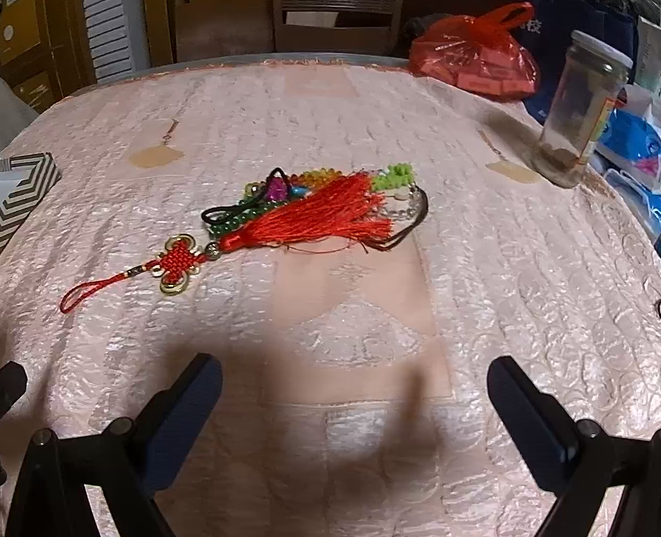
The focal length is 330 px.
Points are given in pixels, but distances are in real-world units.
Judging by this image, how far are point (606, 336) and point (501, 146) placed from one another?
259mm

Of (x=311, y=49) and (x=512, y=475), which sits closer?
(x=512, y=475)

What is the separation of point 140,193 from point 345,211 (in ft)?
0.617

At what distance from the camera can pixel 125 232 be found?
0.222 metres

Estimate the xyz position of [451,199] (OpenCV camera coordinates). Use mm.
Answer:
(102, -58, 256)

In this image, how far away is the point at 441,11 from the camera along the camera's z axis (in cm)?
73.6

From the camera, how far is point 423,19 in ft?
2.068

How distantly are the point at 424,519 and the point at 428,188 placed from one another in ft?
0.802

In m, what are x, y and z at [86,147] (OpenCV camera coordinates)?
(-0.328, -0.158, 0.319)

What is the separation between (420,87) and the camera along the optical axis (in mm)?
437

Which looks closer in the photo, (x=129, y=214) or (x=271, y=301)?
(x=271, y=301)

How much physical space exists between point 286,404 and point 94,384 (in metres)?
0.118

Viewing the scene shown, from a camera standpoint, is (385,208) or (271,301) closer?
(271,301)

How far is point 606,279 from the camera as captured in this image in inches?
7.99

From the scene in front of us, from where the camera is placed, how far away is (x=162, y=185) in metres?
0.259

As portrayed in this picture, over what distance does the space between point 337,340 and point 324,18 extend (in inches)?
46.05

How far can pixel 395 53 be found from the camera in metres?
0.820

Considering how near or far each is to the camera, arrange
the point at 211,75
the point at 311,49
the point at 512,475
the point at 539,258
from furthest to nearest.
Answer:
the point at 311,49 → the point at 211,75 → the point at 539,258 → the point at 512,475

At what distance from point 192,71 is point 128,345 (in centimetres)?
53.8

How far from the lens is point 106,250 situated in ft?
0.686

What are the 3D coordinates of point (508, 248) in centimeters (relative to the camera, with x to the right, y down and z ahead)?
(13.6, -1.5, 22.2)

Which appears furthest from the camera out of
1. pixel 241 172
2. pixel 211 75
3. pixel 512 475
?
pixel 211 75

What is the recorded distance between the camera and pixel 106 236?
218mm
